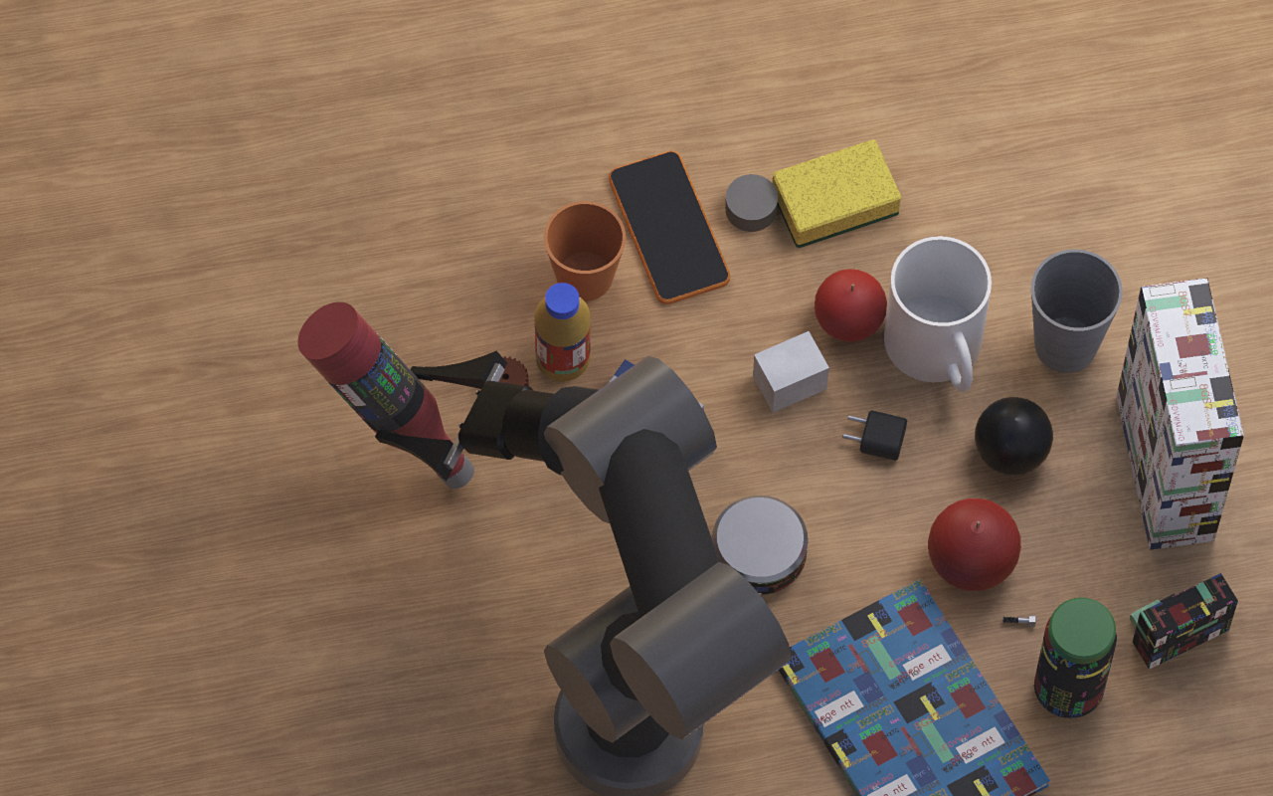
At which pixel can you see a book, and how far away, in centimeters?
(908, 705), 436.9 centimeters

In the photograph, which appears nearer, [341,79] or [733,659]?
[733,659]

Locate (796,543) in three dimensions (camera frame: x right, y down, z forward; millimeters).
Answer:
(141, 129, 4411)

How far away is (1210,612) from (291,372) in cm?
85.7

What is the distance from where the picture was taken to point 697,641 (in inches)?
156.37

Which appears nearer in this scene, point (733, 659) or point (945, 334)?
point (733, 659)

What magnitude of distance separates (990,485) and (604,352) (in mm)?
371

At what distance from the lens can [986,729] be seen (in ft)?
14.31

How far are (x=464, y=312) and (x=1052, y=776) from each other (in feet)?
2.26

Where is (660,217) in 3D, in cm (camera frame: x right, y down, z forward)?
(2.2, -16.6, 458.1)

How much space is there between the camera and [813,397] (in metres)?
4.51

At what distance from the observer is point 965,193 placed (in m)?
4.60

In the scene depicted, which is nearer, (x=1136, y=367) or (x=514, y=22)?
(x=1136, y=367)

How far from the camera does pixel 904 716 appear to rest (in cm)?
436.5

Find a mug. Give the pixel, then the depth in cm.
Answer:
[938, 310], 454.7 cm

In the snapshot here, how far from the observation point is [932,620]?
440.5cm

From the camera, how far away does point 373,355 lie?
430.5 centimetres

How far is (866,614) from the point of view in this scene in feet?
14.46

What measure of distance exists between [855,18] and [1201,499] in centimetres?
61.9
